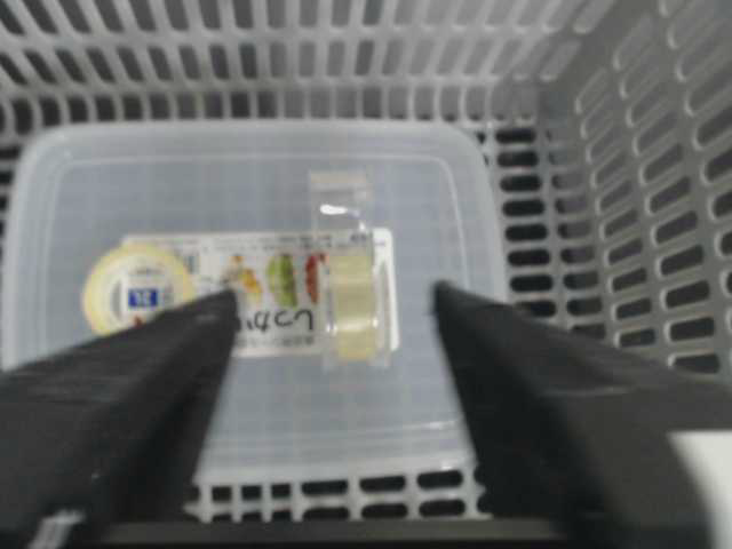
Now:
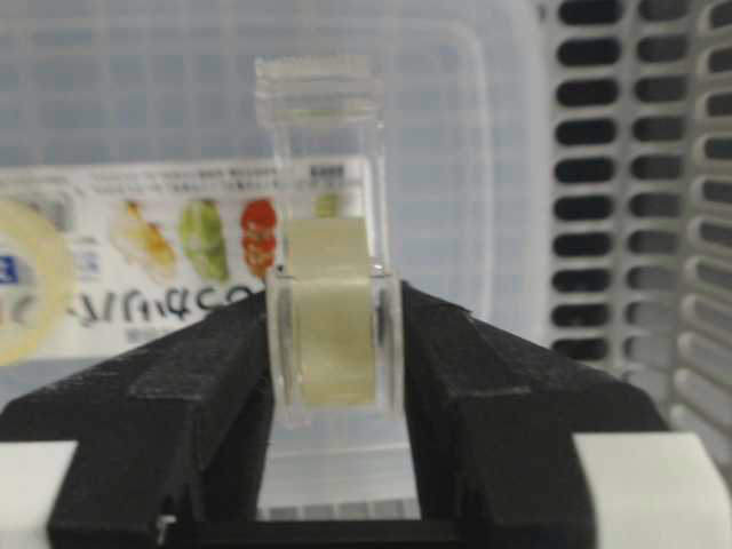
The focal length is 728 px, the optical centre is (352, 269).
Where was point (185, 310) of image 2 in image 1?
[266, 325]
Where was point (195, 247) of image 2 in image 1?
[275, 284]
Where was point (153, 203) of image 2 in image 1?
[251, 256]
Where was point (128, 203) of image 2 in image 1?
[234, 256]
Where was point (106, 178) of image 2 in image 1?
[222, 240]
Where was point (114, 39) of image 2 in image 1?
[235, 158]
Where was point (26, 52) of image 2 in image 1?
[181, 165]
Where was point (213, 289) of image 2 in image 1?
[286, 312]
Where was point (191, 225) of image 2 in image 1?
[273, 270]
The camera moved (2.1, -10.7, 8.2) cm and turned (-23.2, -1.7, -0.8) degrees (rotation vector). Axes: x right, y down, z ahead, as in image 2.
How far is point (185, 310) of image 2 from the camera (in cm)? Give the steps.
In image 1: (266, 325)
Lens distortion: small
Without the rotation = (266, 325) rotated by (23.2, 1.7, 0.8) degrees = (285, 20)
Disparity in y = 20 - 310 = -290 px
Pixels from centre = 20 - 269 = -249 px
Depth = (focal length * move down - pixels from centre * move ahead) / disparity = (728 * (-10.7) - (-249) * 8.2) / (-290) = (-7789.6 - (-2041.8)) / (-290) = -5747.8 / (-290) = 19.8 cm
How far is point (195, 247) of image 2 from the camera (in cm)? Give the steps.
In image 1: (275, 284)
Lens distortion: small
Without the rotation = (275, 284) rotated by (23.2, 1.7, 0.8) degrees = (294, -26)
Disparity in y = -26 - 247 = -273 px
Pixels from centre = -26 - 269 = -295 px
Depth = (focal length * move down - pixels from centre * move ahead) / disparity = (728 * (-10.7) - (-295) * 8.2) / (-273) = (-7789.6 - (-2419)) / (-273) = -5370.6 / (-273) = 19.7 cm
